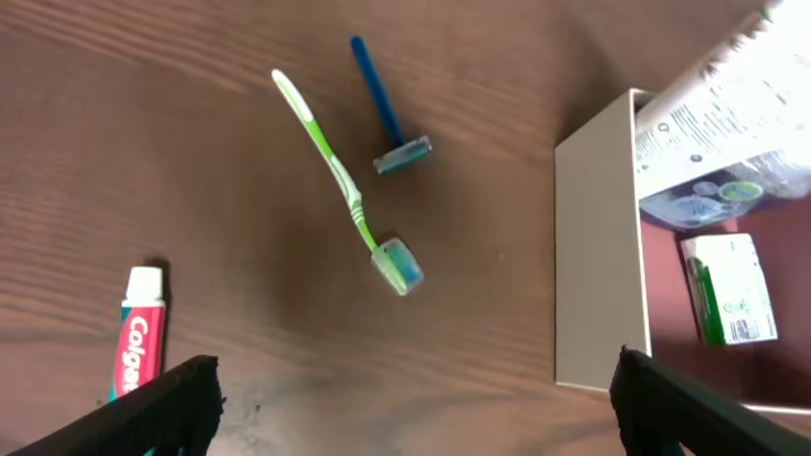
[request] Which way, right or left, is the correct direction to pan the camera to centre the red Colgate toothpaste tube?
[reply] left
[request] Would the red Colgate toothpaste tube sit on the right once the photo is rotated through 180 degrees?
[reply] yes
